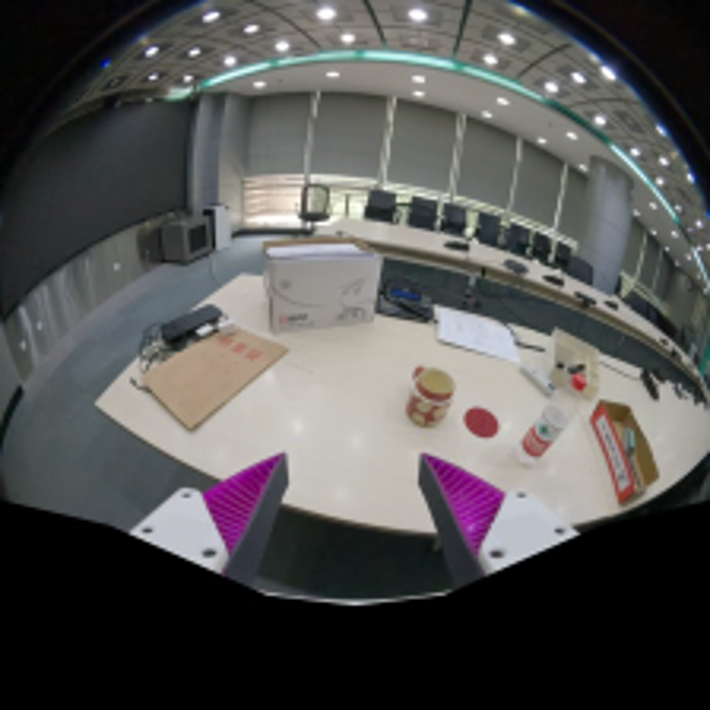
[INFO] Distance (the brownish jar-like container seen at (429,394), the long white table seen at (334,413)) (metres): 0.20
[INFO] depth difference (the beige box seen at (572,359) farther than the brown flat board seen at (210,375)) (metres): 0.14
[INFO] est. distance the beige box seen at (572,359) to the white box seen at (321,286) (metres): 0.87
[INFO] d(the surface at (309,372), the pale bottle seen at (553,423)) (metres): 0.55
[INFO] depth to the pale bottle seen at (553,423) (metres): 0.40
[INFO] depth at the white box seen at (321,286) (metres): 0.74
